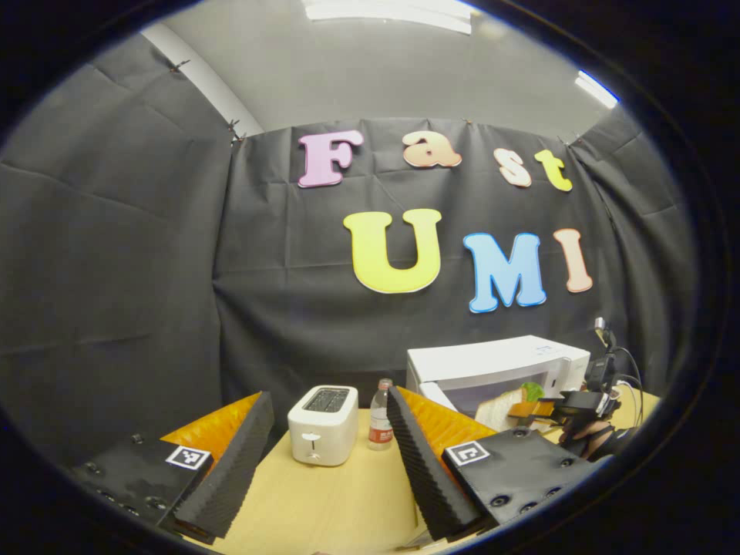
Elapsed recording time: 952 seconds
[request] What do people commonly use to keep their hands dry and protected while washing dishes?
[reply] Rubber gloves
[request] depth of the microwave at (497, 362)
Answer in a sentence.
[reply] I'd estimate 491 mm.
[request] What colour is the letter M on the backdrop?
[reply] The letter M is blue.
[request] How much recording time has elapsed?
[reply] 952 seconds
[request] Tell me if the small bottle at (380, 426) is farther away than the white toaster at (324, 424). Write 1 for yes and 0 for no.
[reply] 1
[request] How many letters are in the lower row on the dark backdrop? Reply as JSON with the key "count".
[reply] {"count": 3}
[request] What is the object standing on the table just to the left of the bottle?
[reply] It is a toaster.
